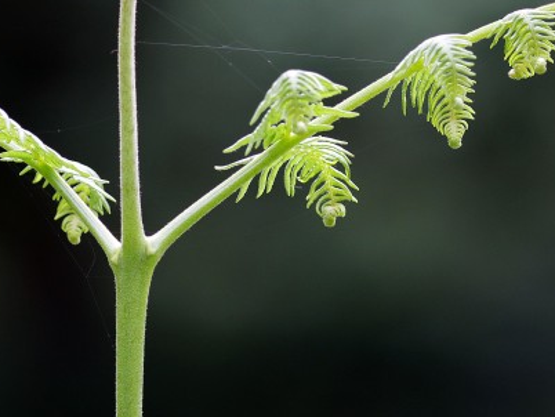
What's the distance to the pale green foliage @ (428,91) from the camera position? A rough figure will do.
28 cm
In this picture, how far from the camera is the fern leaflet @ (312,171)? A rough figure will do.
29 cm
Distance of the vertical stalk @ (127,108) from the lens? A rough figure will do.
28 cm
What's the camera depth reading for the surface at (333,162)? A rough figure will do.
29 cm
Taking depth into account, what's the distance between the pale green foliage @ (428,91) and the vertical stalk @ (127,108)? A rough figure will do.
5 cm
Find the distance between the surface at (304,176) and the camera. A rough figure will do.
29 cm
